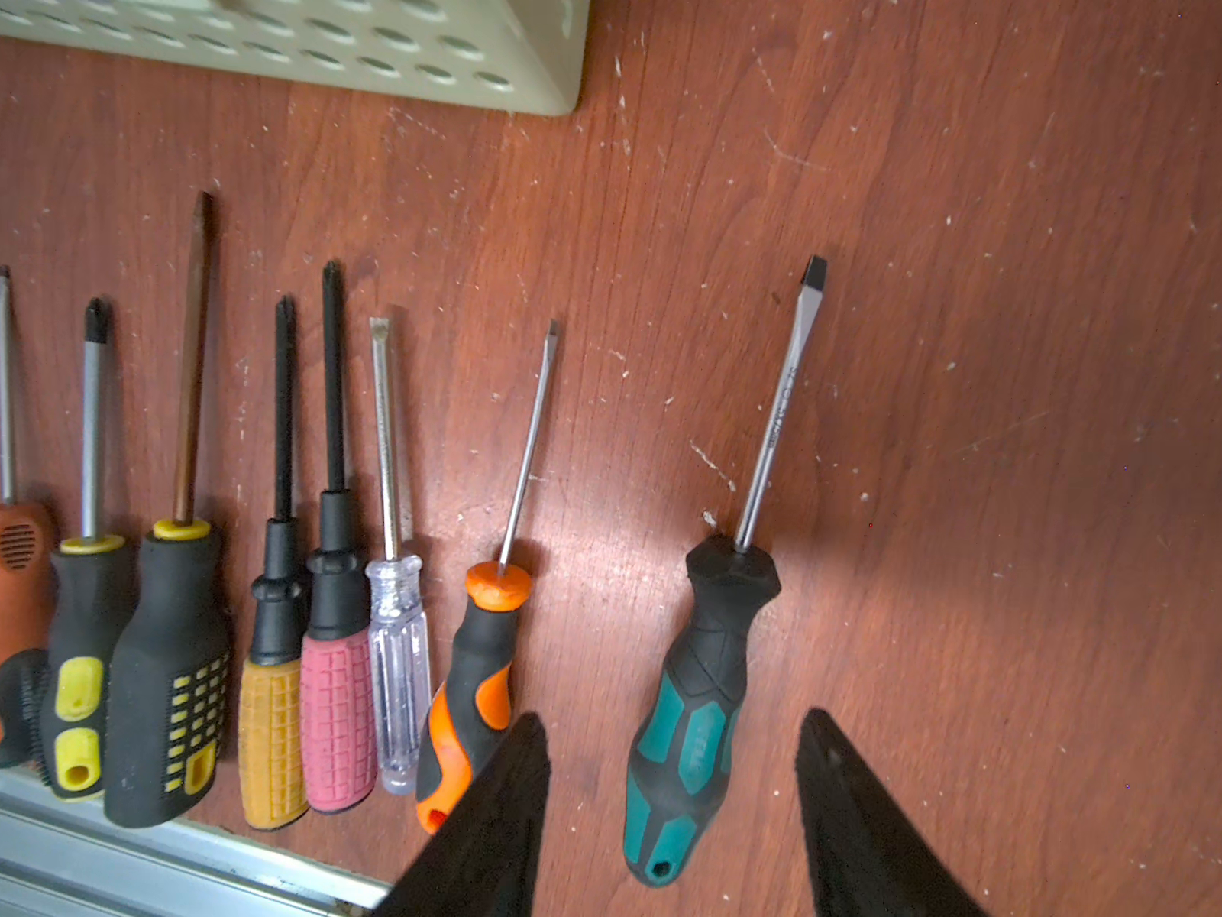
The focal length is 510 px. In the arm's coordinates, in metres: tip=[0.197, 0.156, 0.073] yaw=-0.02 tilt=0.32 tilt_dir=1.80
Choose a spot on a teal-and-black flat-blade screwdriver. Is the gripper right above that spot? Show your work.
Teal-and-black flat-blade screwdriver: pixel (706, 690)
Going straight down, the gripper lands at: (701, 622)
Error right in the image ~ 0.001 m
Error up in the image ~ -0.018 m
Image right, in the arm's axes = (cos(yaw), sin(yaw)) = (cos(-0.02), sin(-0.02)) = (1.000, -0.020)
Image up, in the arm's axes = (-sin(yaw), cos(yaw)) = (0.020, 1.000)
Move = error right * image right + error up * image up = 0.001 * (1.000, -0.020) + (-0.018) * (0.020, 1.000) = (0.001, -0.018) m
Target = tip + move = (0.197, 0.156) + (0.001, -0.018) = (0.198, 0.138) m
Distance to move = sqrt(0.001**2 + (-0.018)**2) = 0.018 m
Lined up (within 0.02 m)? 0.018 < 0.02, so yes
